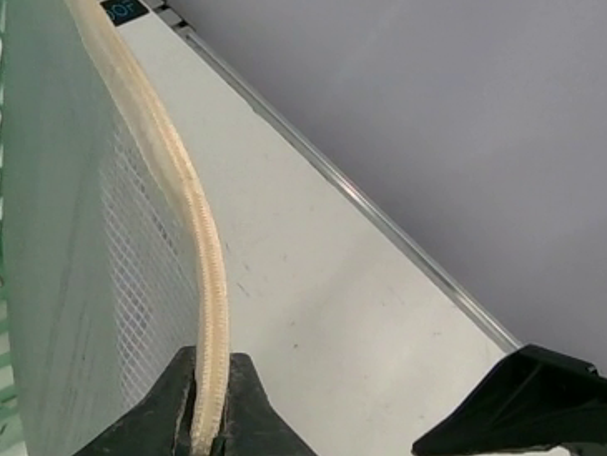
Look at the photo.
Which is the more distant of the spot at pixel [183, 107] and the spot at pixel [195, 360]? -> spot at pixel [183, 107]
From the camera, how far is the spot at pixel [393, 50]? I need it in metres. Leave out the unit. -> 0.689
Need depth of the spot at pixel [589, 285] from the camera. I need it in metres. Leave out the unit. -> 0.709
